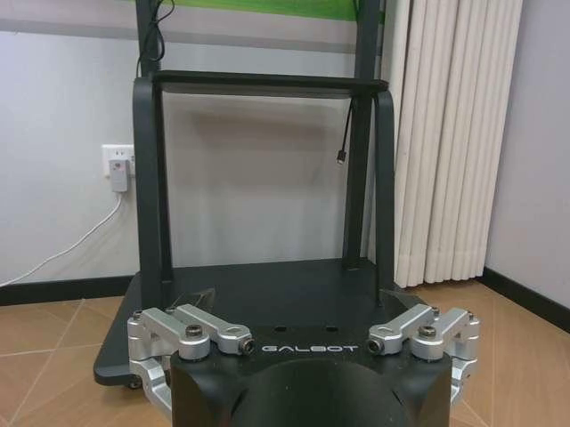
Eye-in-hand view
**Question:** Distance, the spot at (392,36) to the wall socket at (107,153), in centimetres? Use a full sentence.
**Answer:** Going straight from the spot at (392,36) to the wall socket at (107,153) covers 80.4 cm.

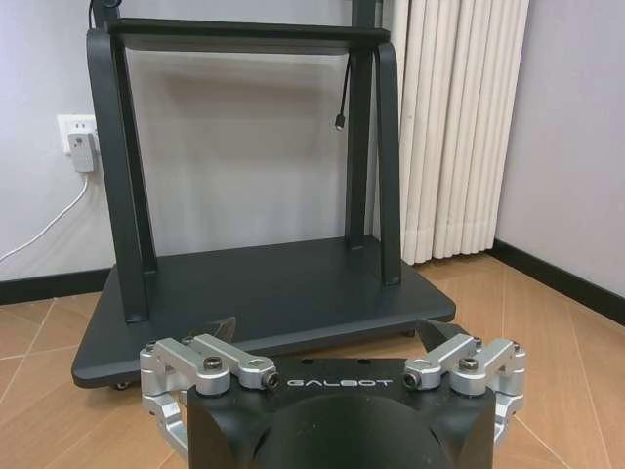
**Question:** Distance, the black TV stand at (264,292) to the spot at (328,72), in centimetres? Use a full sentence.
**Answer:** Going straight from the black TV stand at (264,292) to the spot at (328,72) covers 58.5 cm.

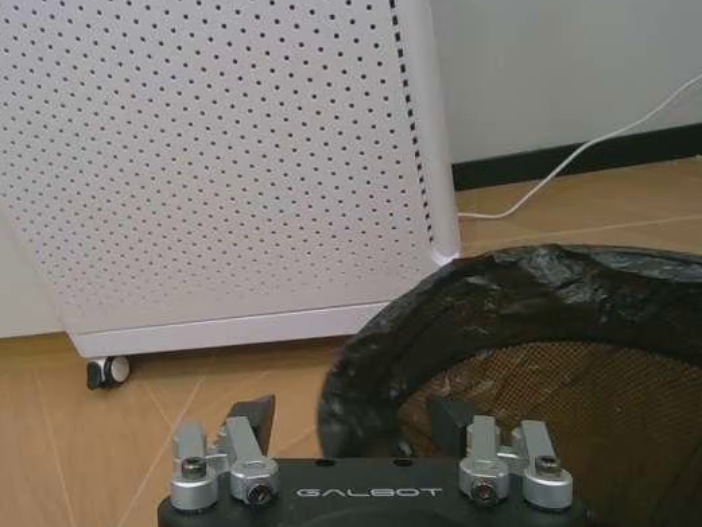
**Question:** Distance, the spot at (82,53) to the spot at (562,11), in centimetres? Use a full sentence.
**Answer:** Going straight from the spot at (82,53) to the spot at (562,11) covers 77.6 cm.

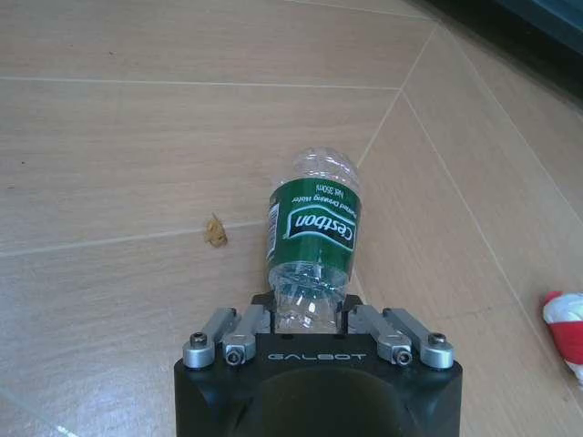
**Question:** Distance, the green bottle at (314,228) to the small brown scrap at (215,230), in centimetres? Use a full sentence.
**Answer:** Going straight from the green bottle at (314,228) to the small brown scrap at (215,230) covers 8.9 cm.

